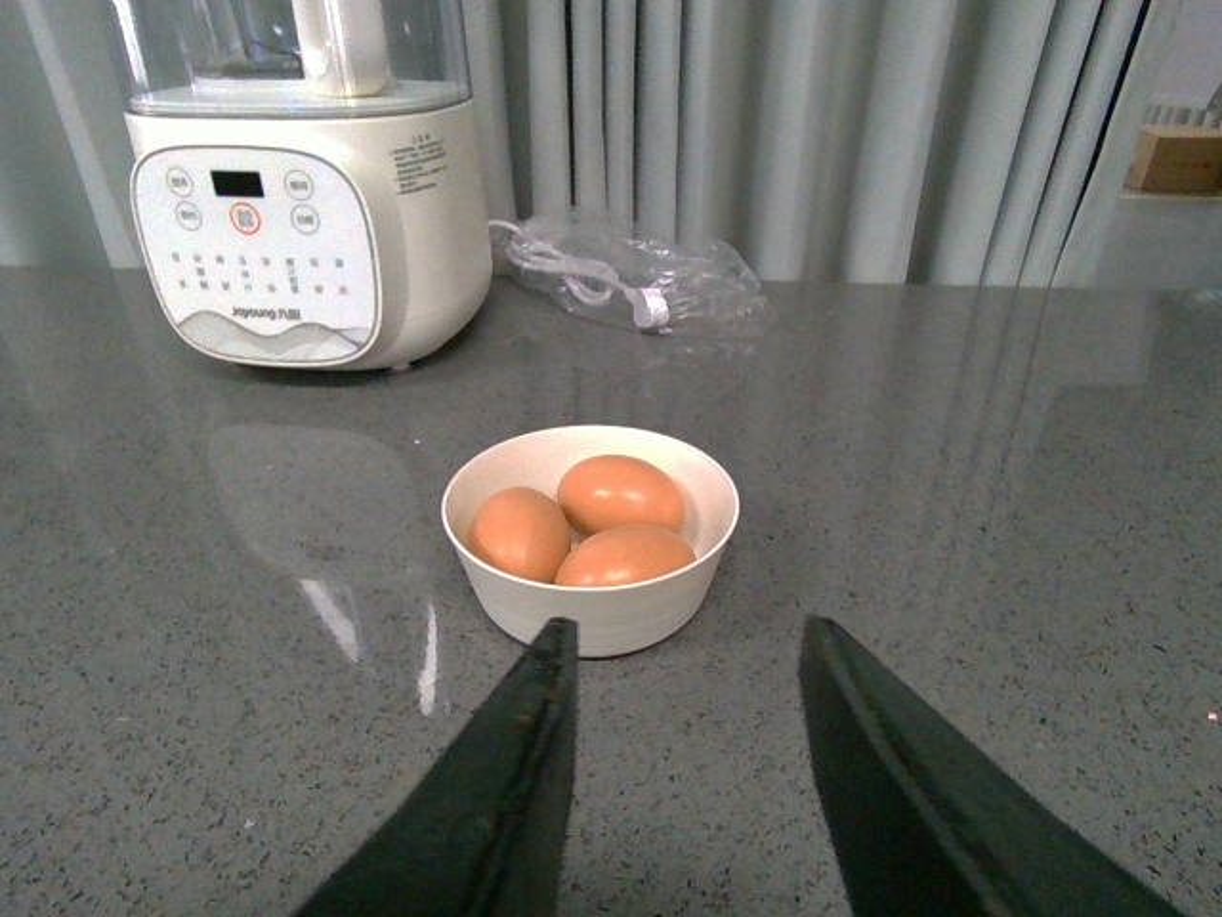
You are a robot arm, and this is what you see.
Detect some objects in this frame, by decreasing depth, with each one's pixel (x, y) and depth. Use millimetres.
1. clear plastic bag: [592, 264]; 642 mm
2. white power cable: [592, 281]; 635 mm
3. white kitchen appliance: [306, 190]; 434 mm
4. brown egg: [596, 493]; 334 mm
5. brown egg: [520, 532]; 301 mm
6. brown egg: [634, 553]; 283 mm
7. white bowl: [611, 621]; 275 mm

